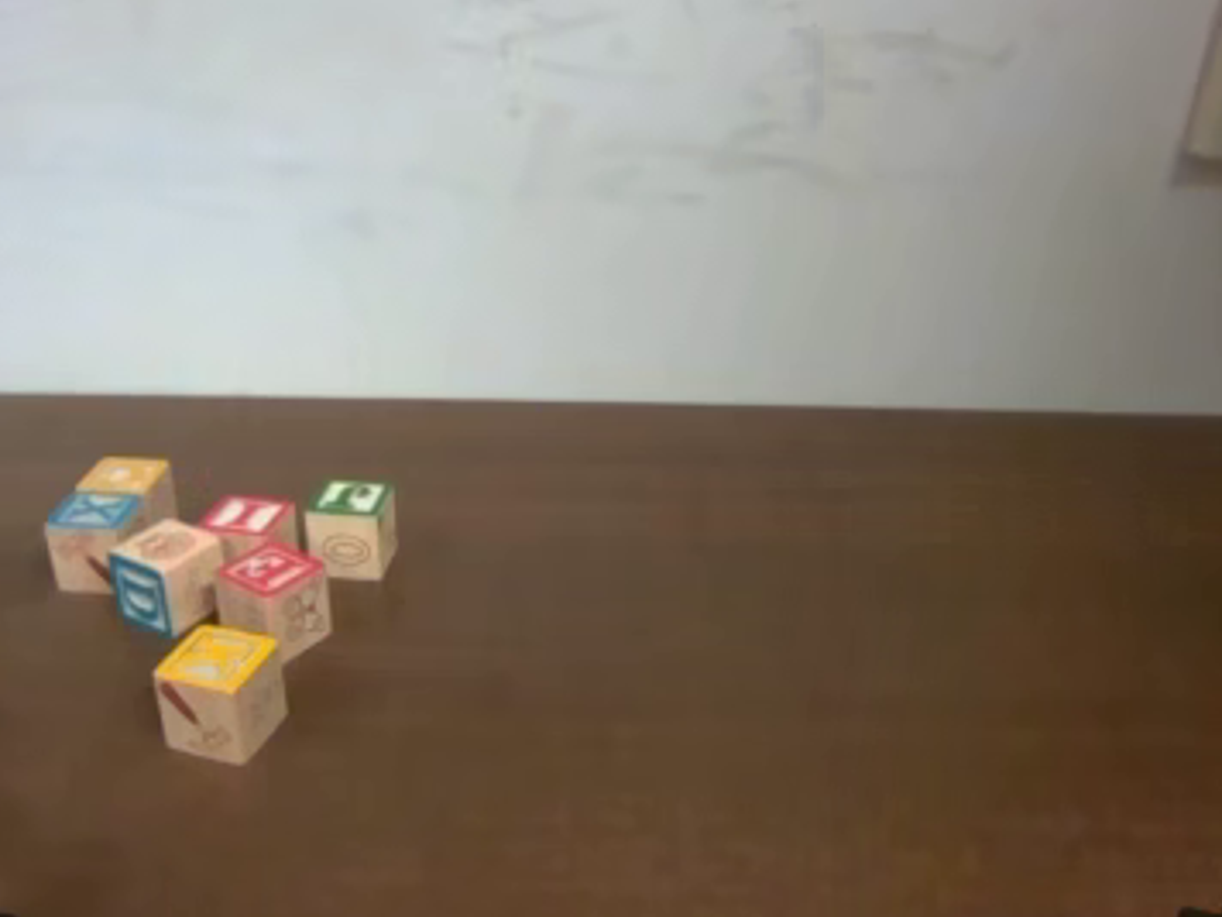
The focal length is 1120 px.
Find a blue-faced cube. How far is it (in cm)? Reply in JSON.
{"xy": [97, 520], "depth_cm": 44.1}
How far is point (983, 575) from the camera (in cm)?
47.1
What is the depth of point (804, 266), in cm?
58.8
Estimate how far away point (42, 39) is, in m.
0.54
